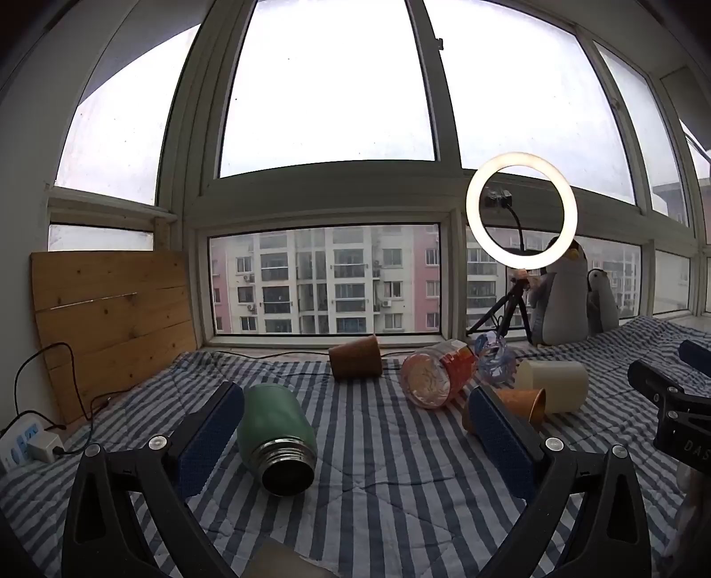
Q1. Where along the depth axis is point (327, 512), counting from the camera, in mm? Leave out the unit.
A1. 177

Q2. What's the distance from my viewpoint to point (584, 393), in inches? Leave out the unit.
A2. 9.8

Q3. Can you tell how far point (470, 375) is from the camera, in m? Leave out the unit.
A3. 0.368

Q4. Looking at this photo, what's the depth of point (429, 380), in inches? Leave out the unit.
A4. 13.4

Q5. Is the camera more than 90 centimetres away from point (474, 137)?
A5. No

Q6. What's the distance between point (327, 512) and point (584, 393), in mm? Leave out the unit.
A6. 334

